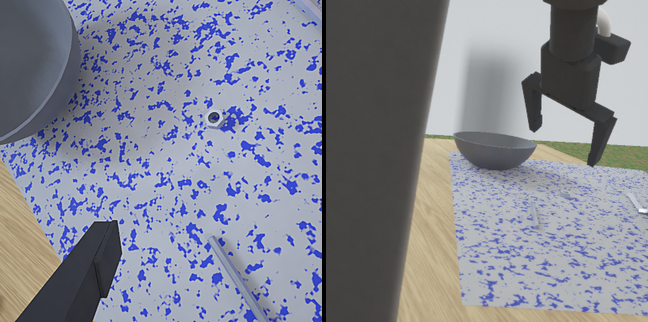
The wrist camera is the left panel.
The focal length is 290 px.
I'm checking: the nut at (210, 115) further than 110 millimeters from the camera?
Yes.
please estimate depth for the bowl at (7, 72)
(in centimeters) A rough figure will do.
31 centimeters or so.
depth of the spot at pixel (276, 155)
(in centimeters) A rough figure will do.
I'd say 18 centimeters.
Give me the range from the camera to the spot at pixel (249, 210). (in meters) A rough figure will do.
Its depth is about 0.18 meters.
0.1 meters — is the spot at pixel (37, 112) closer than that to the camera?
No.
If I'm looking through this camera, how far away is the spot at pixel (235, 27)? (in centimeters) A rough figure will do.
Approximately 22 centimeters.
